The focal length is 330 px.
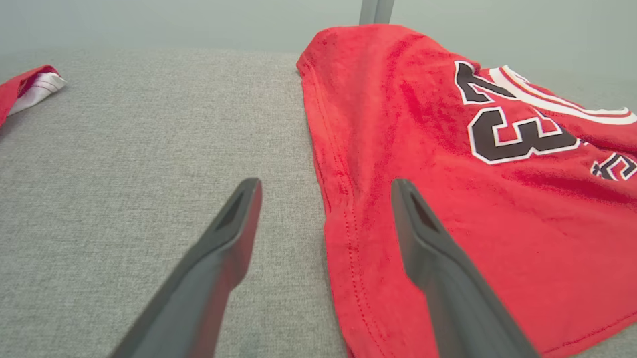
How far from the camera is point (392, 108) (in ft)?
0.818

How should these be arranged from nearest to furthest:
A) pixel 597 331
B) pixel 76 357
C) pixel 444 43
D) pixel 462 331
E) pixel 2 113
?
pixel 462 331 → pixel 76 357 → pixel 597 331 → pixel 2 113 → pixel 444 43

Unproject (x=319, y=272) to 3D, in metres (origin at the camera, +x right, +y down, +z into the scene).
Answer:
(0.001, 0.050, 0.176)

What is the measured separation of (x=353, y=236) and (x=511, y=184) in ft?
0.436

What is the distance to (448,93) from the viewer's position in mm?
250

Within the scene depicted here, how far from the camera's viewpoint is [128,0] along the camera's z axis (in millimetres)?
606

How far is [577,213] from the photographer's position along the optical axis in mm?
217

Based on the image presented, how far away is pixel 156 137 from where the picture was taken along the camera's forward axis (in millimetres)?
242

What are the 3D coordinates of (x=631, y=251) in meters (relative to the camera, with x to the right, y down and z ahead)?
(0.201, 0.047, 0.203)

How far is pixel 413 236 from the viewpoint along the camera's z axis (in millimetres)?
83

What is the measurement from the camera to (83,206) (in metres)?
0.190

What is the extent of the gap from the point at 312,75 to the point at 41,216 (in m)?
0.242

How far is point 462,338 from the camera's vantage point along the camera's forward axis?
62mm

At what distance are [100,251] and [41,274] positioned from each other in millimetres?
28

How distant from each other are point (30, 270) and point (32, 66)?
283 millimetres

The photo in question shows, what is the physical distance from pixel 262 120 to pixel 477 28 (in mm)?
671

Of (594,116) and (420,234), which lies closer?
(420,234)

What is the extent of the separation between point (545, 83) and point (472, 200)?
0.304 meters

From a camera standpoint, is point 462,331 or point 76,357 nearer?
point 462,331

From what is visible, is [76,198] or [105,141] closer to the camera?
[76,198]

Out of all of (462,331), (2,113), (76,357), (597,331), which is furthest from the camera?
(2,113)

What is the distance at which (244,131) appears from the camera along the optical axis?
256 mm

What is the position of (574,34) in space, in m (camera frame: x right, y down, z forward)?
(0.603, -0.341, 0.741)
